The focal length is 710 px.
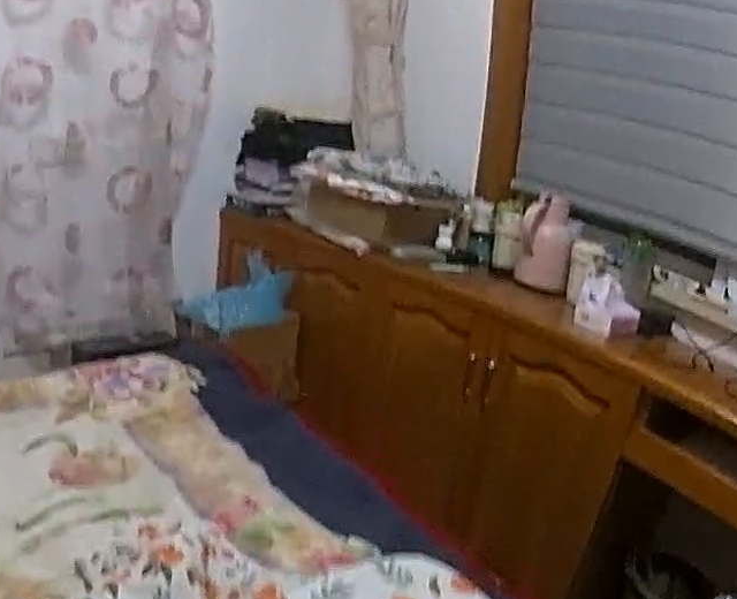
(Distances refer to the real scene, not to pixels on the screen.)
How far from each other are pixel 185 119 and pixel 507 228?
1.035m

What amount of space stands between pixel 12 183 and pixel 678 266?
6.059ft

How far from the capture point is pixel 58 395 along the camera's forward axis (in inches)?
51.44

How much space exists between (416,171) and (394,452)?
0.810 metres

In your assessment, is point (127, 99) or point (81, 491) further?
point (127, 99)

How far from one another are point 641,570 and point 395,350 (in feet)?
2.779

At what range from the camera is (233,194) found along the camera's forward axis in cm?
241.0

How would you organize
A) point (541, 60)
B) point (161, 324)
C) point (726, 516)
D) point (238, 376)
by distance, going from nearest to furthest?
point (726, 516), point (238, 376), point (541, 60), point (161, 324)

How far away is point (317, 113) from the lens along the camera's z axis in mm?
2493

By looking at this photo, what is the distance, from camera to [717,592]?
59.60 inches

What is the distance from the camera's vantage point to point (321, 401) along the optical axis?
2.062 meters

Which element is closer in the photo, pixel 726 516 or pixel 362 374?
pixel 726 516

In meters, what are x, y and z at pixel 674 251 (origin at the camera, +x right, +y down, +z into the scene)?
(0.820, -0.174, 1.785)

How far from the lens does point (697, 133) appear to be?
1686mm

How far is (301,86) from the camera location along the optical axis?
2.448 meters

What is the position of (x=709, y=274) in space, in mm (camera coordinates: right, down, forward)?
(896, -122, 1716)

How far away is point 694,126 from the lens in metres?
1.687

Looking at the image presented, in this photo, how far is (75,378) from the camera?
4.573ft

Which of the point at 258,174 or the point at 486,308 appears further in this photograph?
the point at 258,174

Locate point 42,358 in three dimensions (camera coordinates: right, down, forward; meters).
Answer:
(-1.013, 0.157, 2.053)

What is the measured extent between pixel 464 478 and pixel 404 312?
0.438 metres

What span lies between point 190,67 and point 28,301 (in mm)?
904

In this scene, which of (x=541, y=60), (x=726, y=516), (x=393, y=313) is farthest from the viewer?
(x=541, y=60)
